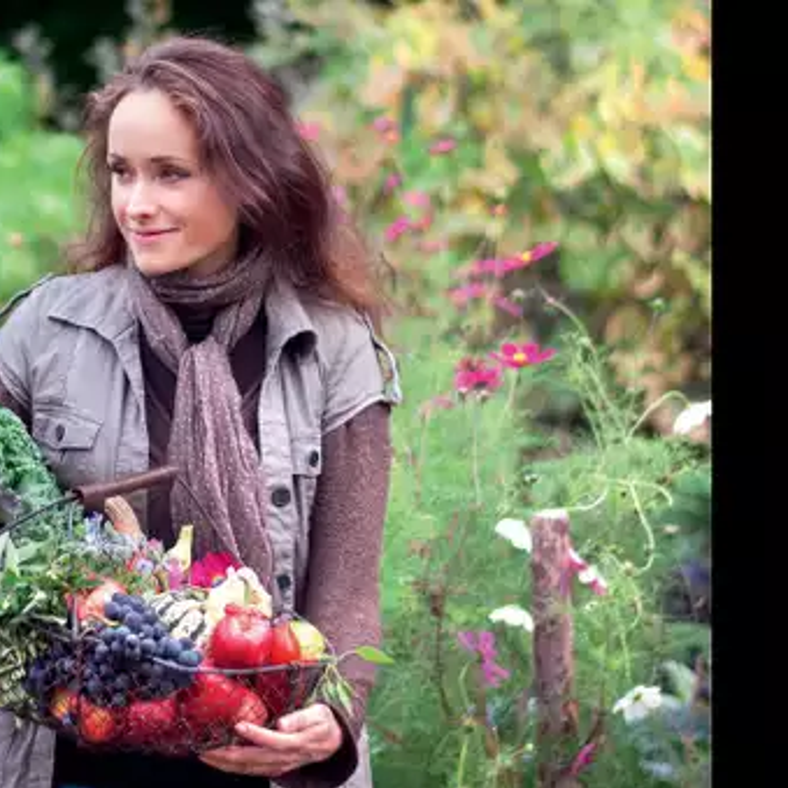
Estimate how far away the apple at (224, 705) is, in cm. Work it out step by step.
Edges: (181, 709), (267, 709)
Real size: about 10.4 cm
Size in the image = 267 - 181 = 86 px
Focal length: about 1860 px
Depth = focal length * real size / size in the image = 1860 * 10.4 / 86 = 224.9 cm
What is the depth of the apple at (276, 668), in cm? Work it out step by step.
Edges: (285, 619), (271, 718)
Real size: about 12.4 cm
Size in the image = sqrt((285 - 271)^2 + (718 - 619)^2) = 100 px
Depth = focal length * real size / size in the image = 1860 * 12.4 / 100 = 230.6 cm
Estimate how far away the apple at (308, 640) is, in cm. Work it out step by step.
Edges: (302, 619), (316, 662)
Real size: about 5.7 cm
Size in the image = sqrt((316 - 302)^2 + (662 - 619)^2) = 45 px
Depth = focal length * real size / size in the image = 1860 * 5.7 / 45 = 235.6 cm
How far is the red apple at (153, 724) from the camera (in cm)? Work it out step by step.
Edges: (124, 721), (176, 721)
Real size: about 6.3 cm
Size in the image = 176 - 124 = 52 px
Depth = focal length * real size / size in the image = 1860 * 6.3 / 52 = 225.3 cm
